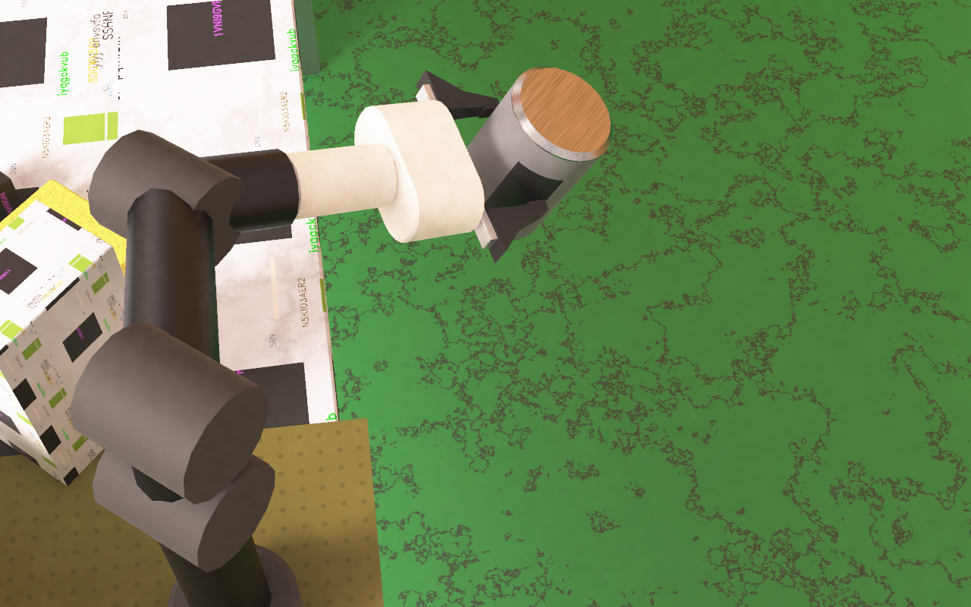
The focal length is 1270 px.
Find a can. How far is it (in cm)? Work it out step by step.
Location: (540, 140)
Edges: (493, 110), (575, 184)
Size in pixels = √((575 - 493)² + (184 - 110)²) = 110 px
True size ≈ 7.2 cm
Distance from the camera = focal length × true size / size in pixels = 1270 × 7.2 / 110 = 83.1 cm
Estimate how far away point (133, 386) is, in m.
0.565
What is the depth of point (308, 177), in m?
0.753
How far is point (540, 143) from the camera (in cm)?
80.2
